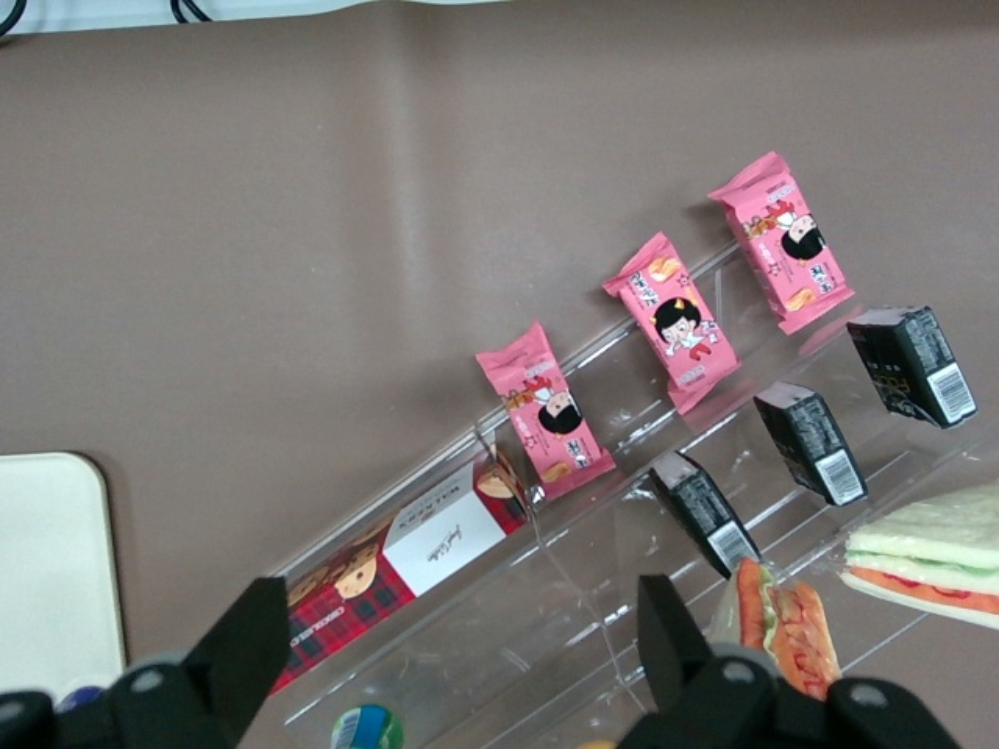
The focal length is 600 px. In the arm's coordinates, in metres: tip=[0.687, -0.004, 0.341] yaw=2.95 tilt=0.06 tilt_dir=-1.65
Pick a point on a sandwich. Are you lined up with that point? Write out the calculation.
Sandwich: pixel (934, 557)
Where the gripper would land: (499, 410)
Offset right in the image ≈ 0.236 m
Offset up in the image ≈ -0.060 m
Image right, in the arm's axes = (cos(yaw), sin(yaw)) = (cos(2.95), sin(2.95)) = (-0.982, 0.190)
Image up, in the arm's axes = (-sin(yaw), cos(yaw)) = (-0.190, -0.982)
Move = offset right * image right + offset up * image up = 0.236 * (-0.982, 0.190) + (-0.060) * (-0.190, -0.982) = (-0.220, 0.104) m
Goal = tip + move = (0.687, -0.004) + (-0.220, 0.104) = (0.467, 0.100) m
Length of the move = sqrt((-0.220)^2 + 0.104^2) = 0.243 m
Lined up (within 0.02 m)? 0.243 >= 0.02, so no
